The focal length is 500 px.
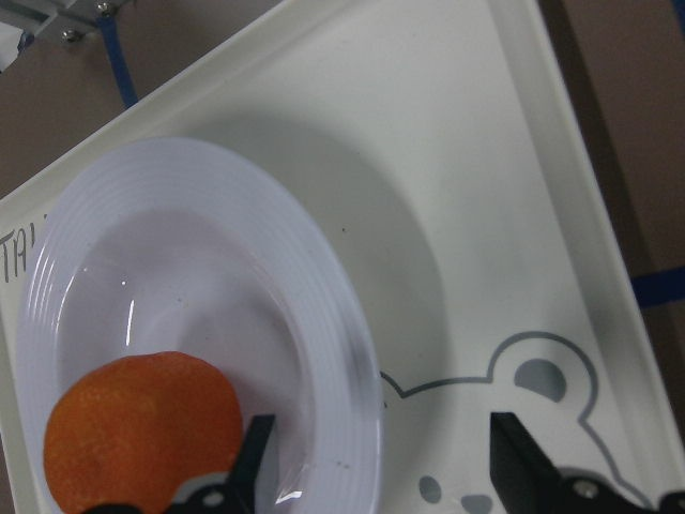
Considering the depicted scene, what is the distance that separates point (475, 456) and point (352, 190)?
11.6cm

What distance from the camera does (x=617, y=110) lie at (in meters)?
0.165

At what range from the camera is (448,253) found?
191 millimetres

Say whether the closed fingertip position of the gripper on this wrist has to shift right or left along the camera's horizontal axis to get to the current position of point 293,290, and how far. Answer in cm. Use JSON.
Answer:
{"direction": "left", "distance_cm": 3.2}

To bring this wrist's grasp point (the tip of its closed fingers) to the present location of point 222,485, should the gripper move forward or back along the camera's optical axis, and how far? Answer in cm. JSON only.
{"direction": "back", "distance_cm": 5.0}

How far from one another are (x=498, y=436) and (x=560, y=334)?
5.0cm

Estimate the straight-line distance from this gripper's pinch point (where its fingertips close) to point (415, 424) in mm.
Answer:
44

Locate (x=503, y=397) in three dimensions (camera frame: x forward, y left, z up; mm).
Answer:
(183, -58, -52)

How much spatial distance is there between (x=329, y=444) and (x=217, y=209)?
105mm

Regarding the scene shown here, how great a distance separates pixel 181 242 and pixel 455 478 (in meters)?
0.155

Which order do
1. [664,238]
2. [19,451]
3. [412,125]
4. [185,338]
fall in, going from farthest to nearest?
[19,451], [185,338], [412,125], [664,238]

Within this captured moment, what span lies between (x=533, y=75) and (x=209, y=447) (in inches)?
7.44

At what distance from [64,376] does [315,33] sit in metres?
0.209

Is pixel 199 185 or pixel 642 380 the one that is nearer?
pixel 642 380

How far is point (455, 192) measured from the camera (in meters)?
0.189

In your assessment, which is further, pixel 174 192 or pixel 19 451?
pixel 19 451

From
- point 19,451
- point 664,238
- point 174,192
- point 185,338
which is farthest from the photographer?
point 19,451

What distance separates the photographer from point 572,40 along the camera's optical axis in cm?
17.1

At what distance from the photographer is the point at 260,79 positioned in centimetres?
23.0

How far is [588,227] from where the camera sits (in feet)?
0.549

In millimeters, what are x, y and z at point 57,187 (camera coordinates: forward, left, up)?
(291, 168, 40)

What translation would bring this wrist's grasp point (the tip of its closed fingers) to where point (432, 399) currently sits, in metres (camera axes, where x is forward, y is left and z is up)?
(0.035, -0.023, 0.002)

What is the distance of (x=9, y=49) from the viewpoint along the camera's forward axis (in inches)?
13.08

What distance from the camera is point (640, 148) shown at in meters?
0.162

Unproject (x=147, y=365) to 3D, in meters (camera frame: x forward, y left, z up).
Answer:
(0.211, 0.084, -0.046)

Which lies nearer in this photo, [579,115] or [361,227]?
[579,115]

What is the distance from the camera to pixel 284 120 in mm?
225
